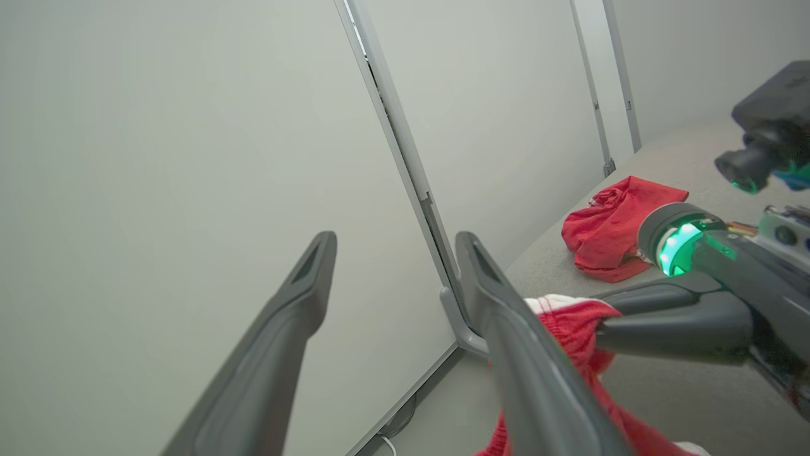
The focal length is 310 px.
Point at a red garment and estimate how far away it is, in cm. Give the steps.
Pixel: (600, 228)
Edges: (589, 274), (642, 179)
Apparent size = sqrt((642 - 589)**2 + (274 - 179)**2) = 109 px
True size ~ 16.2 cm
Depth = focal length * true size / apparent size = 310 * 16.2 / 109 = 46.1 cm
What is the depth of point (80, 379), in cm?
43.3
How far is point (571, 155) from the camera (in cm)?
124.8
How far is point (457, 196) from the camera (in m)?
0.885
